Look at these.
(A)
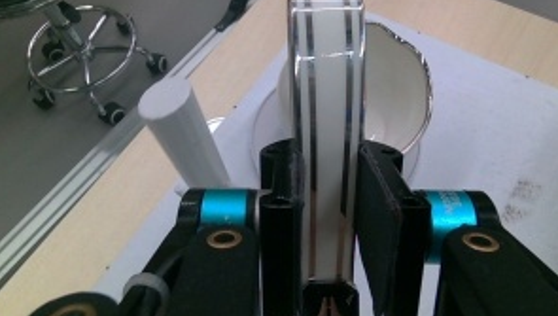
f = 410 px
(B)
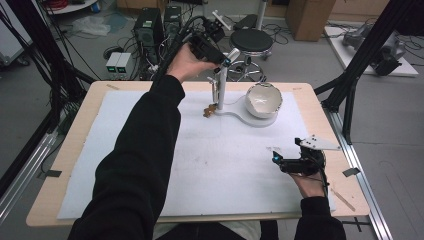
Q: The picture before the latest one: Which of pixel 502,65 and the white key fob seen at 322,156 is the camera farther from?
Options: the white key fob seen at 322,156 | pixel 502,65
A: pixel 502,65
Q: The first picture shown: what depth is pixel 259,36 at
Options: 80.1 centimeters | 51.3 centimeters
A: 51.3 centimeters
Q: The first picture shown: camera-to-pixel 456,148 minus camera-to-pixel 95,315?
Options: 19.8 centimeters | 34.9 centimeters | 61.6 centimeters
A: 34.9 centimeters
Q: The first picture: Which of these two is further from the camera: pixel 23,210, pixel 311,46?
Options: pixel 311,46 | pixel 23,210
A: pixel 23,210
